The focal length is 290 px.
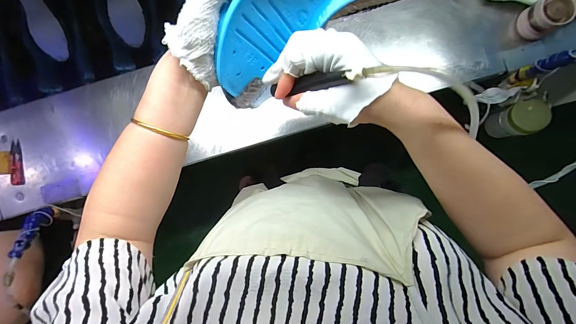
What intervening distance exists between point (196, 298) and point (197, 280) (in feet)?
0.039

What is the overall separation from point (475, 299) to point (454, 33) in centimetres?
61.5

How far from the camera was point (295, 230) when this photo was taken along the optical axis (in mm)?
246

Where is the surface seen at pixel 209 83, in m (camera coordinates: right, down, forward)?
(-0.081, -0.081, 0.301)

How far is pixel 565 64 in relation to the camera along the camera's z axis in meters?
0.503

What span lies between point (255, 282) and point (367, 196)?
0.181 metres

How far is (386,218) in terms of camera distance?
0.276 meters

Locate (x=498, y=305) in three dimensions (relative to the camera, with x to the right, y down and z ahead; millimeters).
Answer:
(150, 102, 206)

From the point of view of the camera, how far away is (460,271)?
0.218 meters

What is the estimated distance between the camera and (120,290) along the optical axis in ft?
0.790

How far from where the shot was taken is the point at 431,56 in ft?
2.036

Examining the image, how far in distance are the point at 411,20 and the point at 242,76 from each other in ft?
1.614

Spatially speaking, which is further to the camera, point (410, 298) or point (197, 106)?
point (197, 106)

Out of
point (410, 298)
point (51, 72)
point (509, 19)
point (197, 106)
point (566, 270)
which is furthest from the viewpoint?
point (51, 72)

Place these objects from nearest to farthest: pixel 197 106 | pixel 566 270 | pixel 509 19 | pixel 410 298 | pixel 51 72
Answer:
pixel 410 298 < pixel 566 270 < pixel 197 106 < pixel 509 19 < pixel 51 72

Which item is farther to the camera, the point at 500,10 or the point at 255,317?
the point at 500,10

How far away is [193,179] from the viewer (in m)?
0.975

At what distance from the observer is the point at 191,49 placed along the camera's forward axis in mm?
273

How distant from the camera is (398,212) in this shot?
0.283 m

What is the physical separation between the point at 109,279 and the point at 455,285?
27.2 centimetres

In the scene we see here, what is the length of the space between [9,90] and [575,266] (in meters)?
1.109

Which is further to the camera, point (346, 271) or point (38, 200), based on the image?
point (38, 200)

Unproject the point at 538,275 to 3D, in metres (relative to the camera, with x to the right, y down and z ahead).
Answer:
(0.200, 0.090, 0.230)
